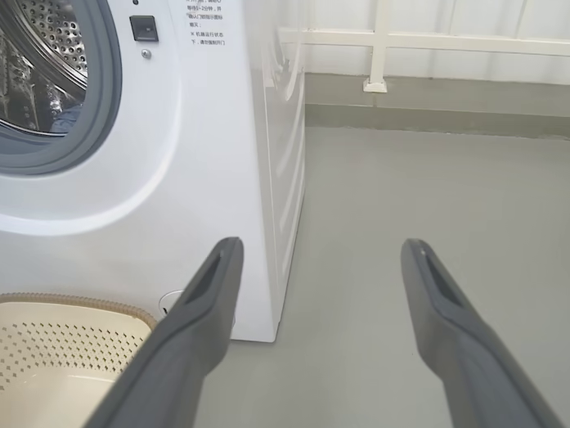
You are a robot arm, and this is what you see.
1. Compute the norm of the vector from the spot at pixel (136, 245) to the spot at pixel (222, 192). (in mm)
It's about 142mm.
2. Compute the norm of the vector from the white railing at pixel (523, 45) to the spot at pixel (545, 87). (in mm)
It's about 204mm.
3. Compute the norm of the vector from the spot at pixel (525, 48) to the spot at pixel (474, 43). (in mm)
It's about 134mm.
